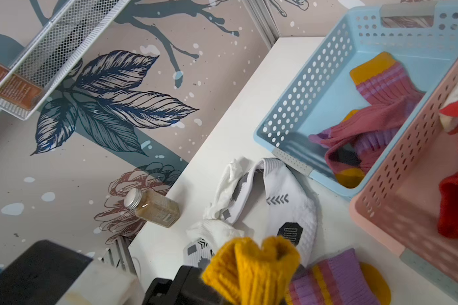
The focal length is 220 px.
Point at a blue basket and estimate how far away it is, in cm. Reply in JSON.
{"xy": [320, 97], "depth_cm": 45.7}
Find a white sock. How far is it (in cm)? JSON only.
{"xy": [292, 220], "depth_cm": 36.1}
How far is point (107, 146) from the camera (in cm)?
54.7
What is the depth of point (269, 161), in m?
0.383
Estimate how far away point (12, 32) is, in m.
0.392
